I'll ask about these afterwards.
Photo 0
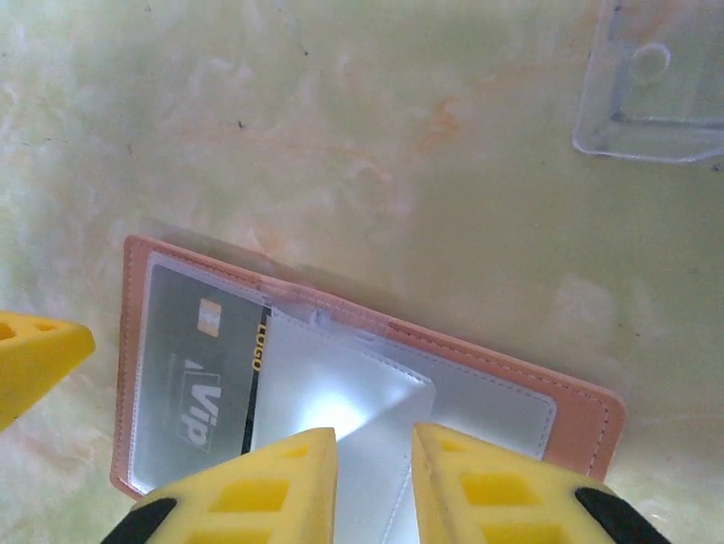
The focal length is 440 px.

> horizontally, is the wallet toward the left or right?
Left.
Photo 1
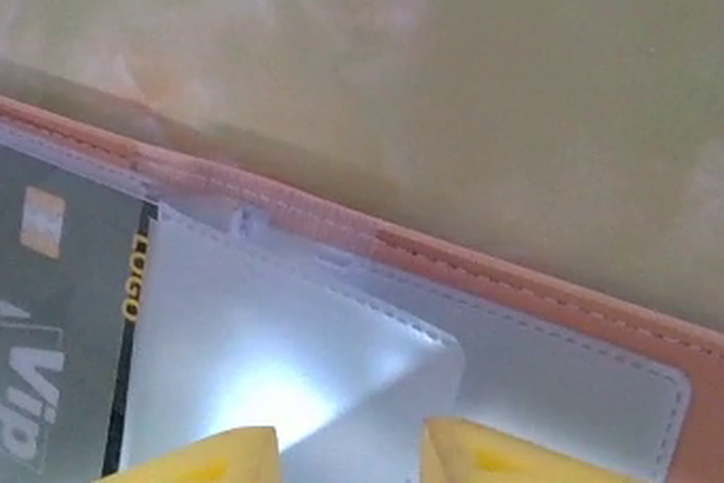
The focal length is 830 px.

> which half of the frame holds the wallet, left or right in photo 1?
Left.
